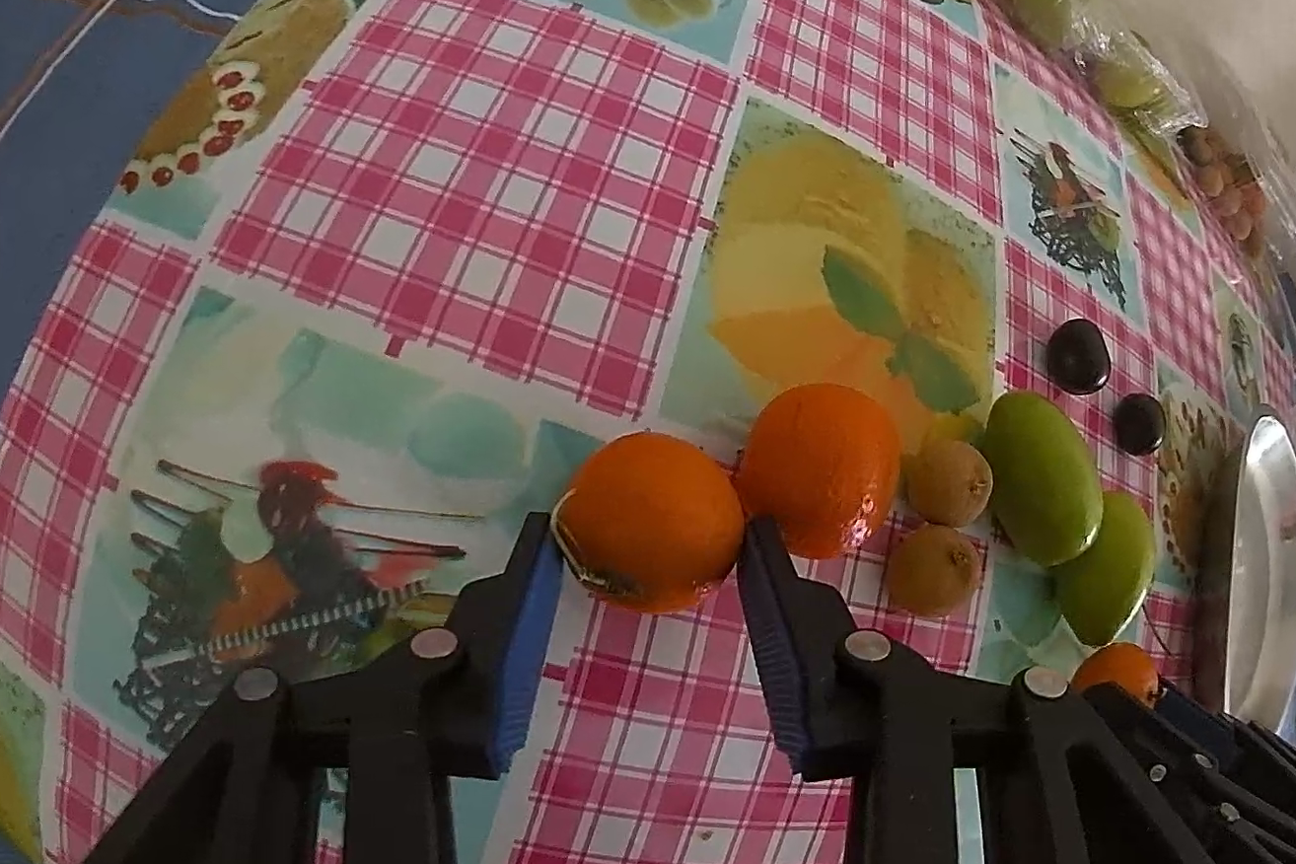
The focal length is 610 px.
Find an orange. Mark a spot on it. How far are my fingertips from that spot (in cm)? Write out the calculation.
Where the fingertips would meet: at (642, 527), depth ~ 13.1 cm
Orange: at (650, 521), depth ~ 10.0 cm
Ahead = object depth - fingertip depth = 10.0 - 13.1 = -3.1 cm
Right of the fingertips ~ 0.1 cm
Down from the fingertips ~ -0.9 cm
Distance = sqrt(ahead**2 + right**2 + down**2) = sqrt((-3.1)**2 + 0.1**2 + (-0.9)**2) = 3.2 cm
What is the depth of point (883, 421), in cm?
12.6
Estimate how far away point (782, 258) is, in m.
0.171
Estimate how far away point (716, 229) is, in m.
0.167
